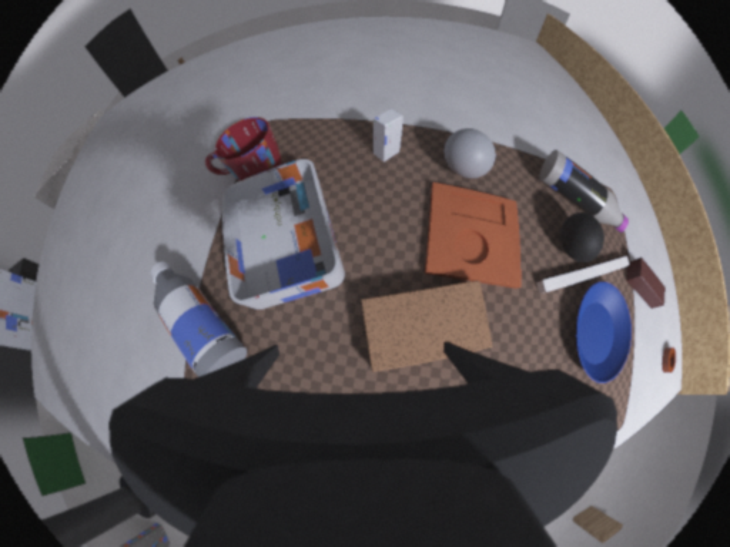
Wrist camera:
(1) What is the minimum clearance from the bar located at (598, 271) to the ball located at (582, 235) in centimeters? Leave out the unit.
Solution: 1
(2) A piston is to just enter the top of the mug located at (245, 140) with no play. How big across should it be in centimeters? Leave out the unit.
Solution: 7
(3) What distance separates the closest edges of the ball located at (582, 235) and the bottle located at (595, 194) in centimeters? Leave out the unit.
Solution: 3
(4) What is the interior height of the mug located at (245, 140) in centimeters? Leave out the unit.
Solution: 6
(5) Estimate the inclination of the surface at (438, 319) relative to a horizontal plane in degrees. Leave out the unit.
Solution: 0
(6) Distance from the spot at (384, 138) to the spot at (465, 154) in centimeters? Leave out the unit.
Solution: 10
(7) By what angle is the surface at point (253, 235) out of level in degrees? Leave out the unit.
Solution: 0
